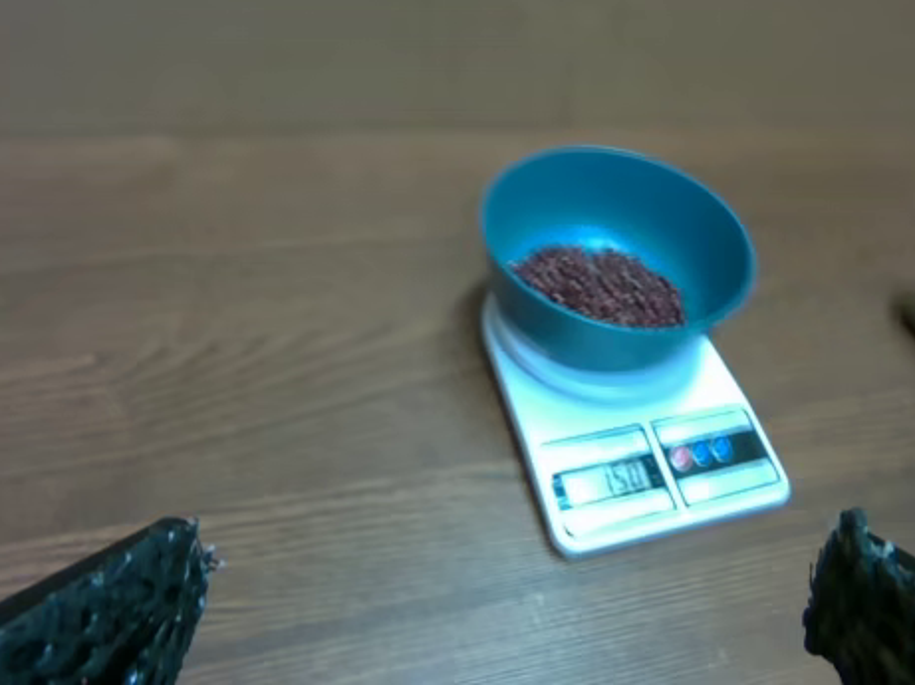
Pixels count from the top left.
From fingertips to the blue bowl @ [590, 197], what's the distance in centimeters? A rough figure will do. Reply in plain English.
About 39 centimetres from the blue bowl.
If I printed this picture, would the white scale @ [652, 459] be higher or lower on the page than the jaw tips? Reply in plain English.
The white scale @ [652, 459] is higher in the picture.
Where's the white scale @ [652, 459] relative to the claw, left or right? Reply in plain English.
Right for the white scale.
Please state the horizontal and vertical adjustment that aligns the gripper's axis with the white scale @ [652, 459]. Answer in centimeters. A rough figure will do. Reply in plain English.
It's 8 centimetres right and 16 centimetres down in the gripper's frame.
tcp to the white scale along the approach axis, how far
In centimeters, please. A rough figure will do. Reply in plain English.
Still 24 centimetres.
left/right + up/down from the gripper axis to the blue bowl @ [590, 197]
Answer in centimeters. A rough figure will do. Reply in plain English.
To line the gripper up with the blue bowl @ [590, 197] in its own frame, it should move 5 centimetres right and 5 centimetres down.
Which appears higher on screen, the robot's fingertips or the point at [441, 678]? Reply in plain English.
In the picture, the robot's fingertips appear higher than the point at [441, 678].
